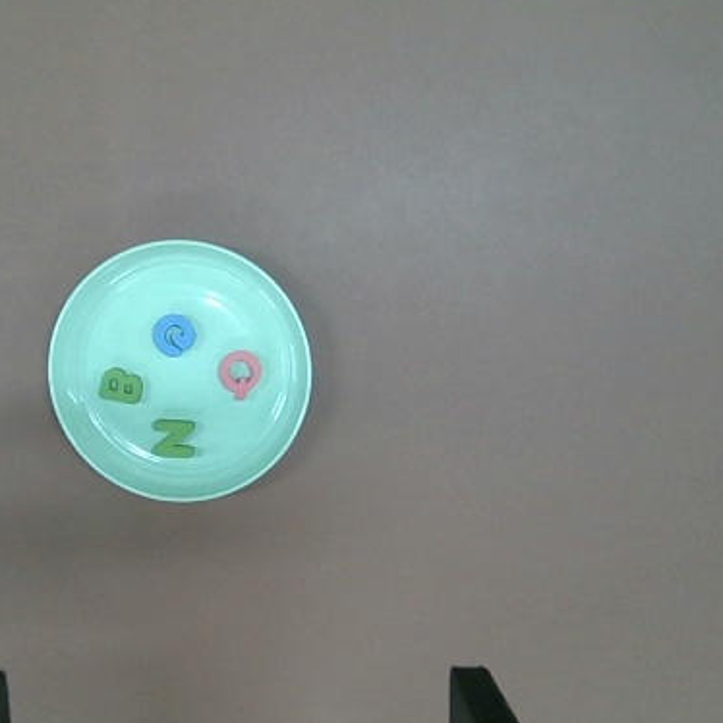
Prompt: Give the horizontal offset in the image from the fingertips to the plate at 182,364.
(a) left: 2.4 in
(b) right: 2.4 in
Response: (a)

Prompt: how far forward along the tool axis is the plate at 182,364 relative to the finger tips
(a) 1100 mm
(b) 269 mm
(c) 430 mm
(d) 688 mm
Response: (c)

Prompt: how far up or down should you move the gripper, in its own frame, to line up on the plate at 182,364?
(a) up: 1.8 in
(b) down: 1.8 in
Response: (a)

